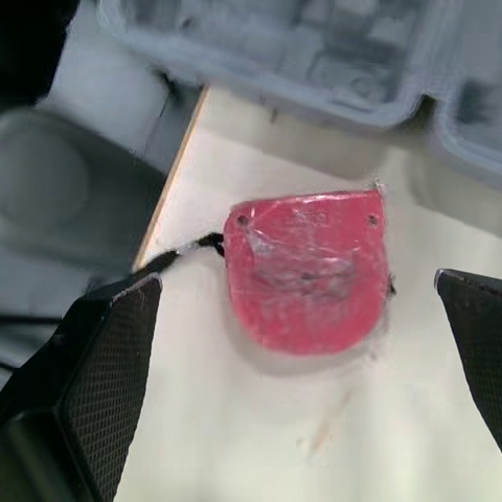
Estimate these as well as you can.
How wide is the tape measure at (306, 268) where the fingers would close on it?
[A] 0.056 meters
[B] 0.097 meters
[C] 0.168 meters
-> A
Find the distance between the tape measure at (306, 268) and the camera.
[A] 0.071 meters
[B] 0.141 meters
-> B
